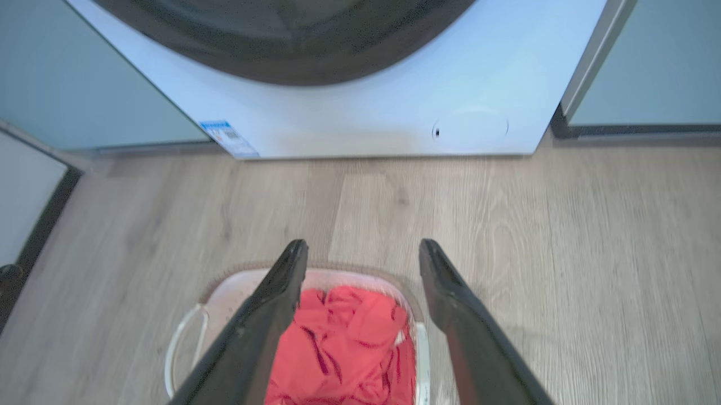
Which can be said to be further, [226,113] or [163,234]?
[163,234]

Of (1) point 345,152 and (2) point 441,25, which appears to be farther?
(1) point 345,152

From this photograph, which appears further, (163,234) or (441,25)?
(163,234)

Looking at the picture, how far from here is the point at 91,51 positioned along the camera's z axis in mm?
403

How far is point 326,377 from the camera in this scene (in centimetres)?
36.0

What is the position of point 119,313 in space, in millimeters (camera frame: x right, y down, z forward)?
(-513, 245, 578)

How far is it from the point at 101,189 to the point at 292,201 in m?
0.64

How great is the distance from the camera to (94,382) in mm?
517

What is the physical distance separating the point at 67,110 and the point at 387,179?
2.292 feet

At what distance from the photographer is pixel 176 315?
54.1 cm

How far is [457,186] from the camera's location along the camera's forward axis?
1.663ft

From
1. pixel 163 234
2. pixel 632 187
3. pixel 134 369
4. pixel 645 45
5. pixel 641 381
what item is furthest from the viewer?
pixel 163 234

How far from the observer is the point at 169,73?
0.42 meters

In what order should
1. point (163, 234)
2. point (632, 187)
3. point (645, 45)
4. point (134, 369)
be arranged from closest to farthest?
point (645, 45), point (632, 187), point (134, 369), point (163, 234)

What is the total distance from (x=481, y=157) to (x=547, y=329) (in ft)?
0.98

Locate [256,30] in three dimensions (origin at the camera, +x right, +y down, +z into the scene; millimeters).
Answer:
(-116, -193, 312)

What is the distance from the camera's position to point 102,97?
0.51 m

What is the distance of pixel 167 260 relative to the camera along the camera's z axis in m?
0.61

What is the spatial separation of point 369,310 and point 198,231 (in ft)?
1.50

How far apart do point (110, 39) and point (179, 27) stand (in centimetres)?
15.0

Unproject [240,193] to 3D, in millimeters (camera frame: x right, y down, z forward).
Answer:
(-268, -14, 633)

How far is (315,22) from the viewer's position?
29.2cm

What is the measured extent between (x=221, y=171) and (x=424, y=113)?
1.681 feet
